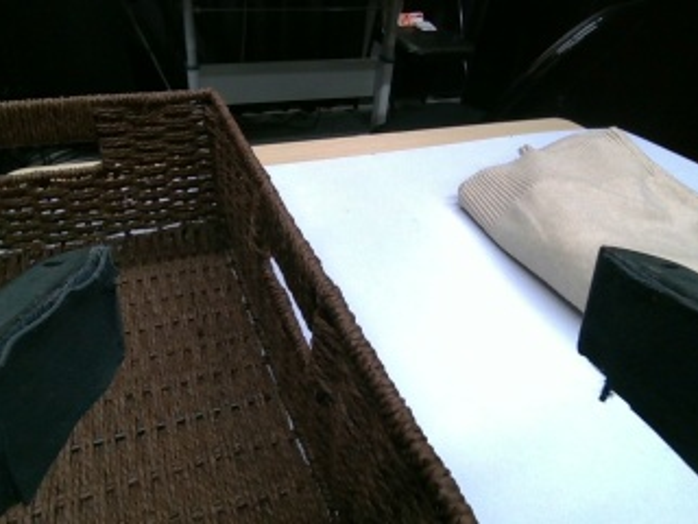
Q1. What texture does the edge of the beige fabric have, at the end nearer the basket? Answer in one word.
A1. Ribbed

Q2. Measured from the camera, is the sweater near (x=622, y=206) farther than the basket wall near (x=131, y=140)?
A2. yes

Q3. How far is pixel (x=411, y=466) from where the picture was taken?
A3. 13.5 centimetres, roughly.

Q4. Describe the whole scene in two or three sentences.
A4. An empty brown woven basket with cut-out handles takes up the left side, and a folded beige knitted item lies to the right on a white surface with a pale wooden edge. Two dark gripper fingers reach in from the left and right. The background is dark, with a light-coloured metal frame standing behind the table.

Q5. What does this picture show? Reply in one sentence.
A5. A brown basket and a piece of folded beige fabric are on a white-topped table, with dark gripper fingers at both sides of the view.

